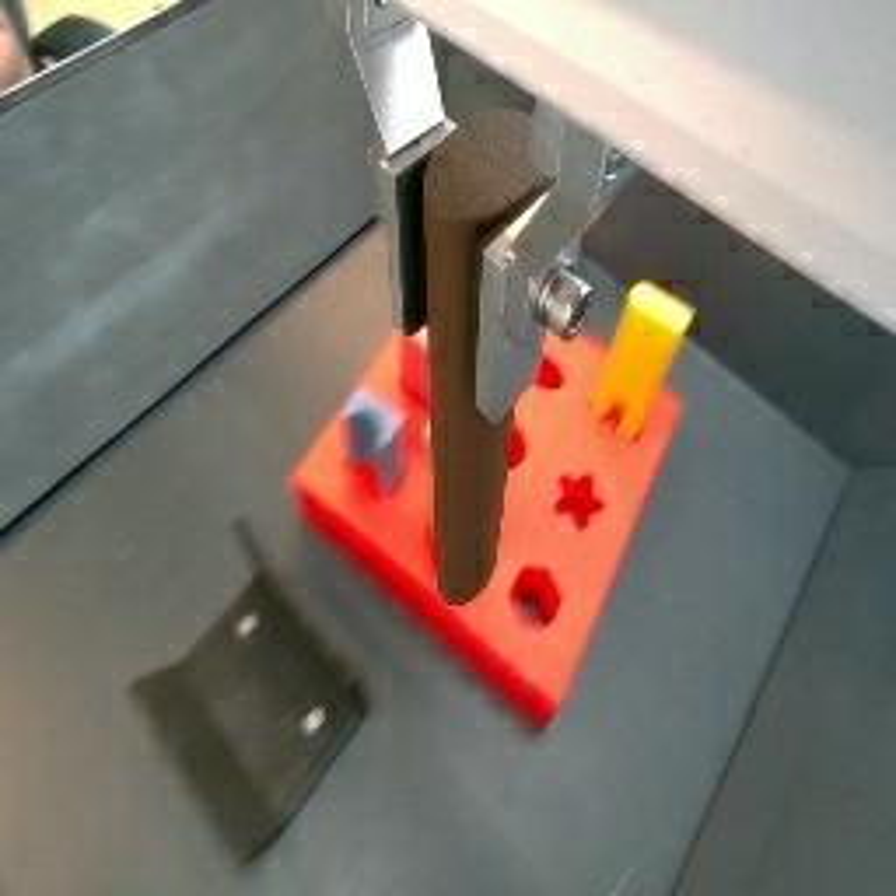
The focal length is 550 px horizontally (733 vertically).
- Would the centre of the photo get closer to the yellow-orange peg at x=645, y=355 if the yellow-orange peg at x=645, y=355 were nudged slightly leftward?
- Yes
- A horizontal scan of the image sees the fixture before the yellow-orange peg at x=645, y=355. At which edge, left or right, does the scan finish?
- Right
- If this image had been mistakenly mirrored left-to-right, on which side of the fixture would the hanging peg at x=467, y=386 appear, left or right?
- Left
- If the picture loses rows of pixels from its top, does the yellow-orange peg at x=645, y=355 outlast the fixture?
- No
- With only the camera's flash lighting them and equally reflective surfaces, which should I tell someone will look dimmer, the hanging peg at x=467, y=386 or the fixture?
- The fixture
